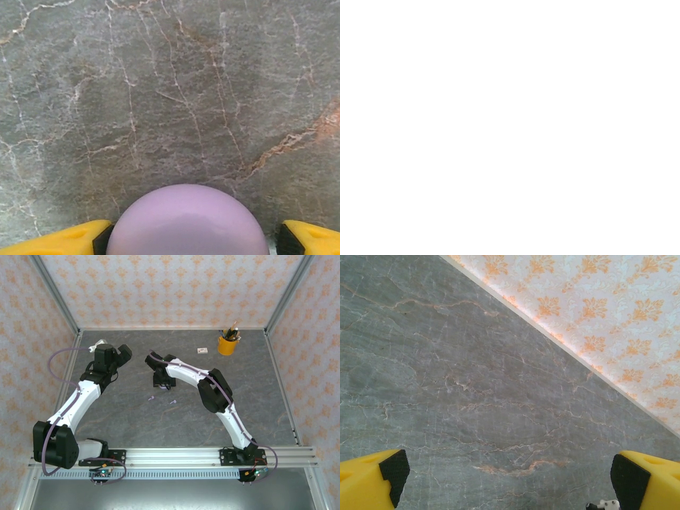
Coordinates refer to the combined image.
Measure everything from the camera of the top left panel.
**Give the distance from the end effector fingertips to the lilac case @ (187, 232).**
Something like 19 millimeters.

